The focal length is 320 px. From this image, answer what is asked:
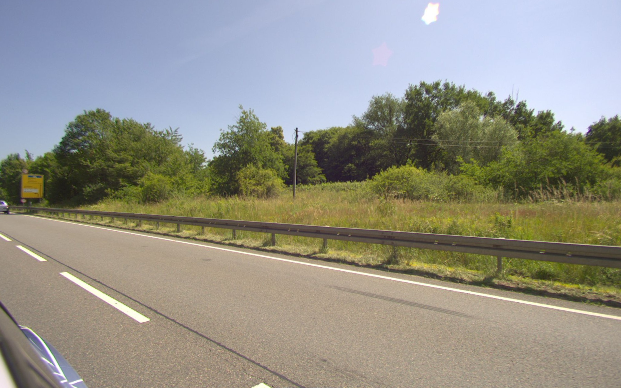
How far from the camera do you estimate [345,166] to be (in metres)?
48.1

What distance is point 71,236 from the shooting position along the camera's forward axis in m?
12.8

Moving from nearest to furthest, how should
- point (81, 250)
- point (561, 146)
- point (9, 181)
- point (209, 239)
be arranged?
1. point (81, 250)
2. point (209, 239)
3. point (561, 146)
4. point (9, 181)

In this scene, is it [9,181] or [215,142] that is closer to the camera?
[215,142]

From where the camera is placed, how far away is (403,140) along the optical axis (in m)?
42.3

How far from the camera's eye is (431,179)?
2420 cm

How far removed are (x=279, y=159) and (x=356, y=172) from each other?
17.8 meters

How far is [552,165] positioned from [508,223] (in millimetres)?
20205

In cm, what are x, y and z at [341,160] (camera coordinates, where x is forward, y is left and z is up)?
(4860, -533, 470)

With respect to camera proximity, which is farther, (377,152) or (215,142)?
(377,152)

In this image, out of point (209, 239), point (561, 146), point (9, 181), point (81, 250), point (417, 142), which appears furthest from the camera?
point (9, 181)

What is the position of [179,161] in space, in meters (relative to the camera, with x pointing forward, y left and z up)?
(33.41, 13.02, 3.14)

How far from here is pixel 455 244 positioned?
590 cm

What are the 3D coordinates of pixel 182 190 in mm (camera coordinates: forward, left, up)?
(25599, 9804, 181)

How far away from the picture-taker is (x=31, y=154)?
76705 mm

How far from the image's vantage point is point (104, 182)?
40210mm

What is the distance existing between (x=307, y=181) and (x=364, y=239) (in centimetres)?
3905

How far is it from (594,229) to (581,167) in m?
22.3

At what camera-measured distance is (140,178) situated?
32.5 meters

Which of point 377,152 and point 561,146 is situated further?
point 377,152

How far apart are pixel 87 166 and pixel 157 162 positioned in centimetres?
743

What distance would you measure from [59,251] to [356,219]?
29.0 feet

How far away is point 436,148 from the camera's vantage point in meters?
41.5
